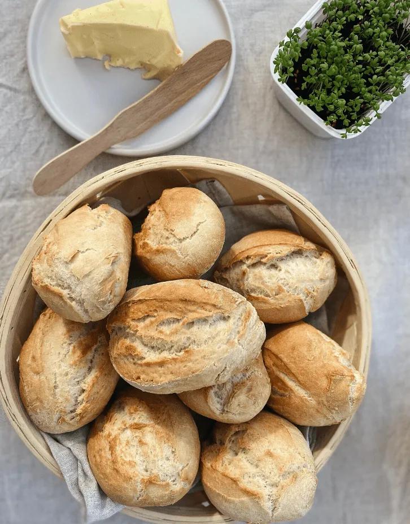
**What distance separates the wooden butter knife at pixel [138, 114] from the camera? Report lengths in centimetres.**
Roughly 52.4 centimetres from the viewpoint.

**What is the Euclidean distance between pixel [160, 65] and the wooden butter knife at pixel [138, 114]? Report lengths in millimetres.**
39 millimetres

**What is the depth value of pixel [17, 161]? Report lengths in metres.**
Depth: 0.546 metres.

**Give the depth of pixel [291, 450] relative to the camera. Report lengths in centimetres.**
Looks like 45.8 centimetres.

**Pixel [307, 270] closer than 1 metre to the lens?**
yes

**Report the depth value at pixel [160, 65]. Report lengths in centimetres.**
Looks like 52.5 centimetres.

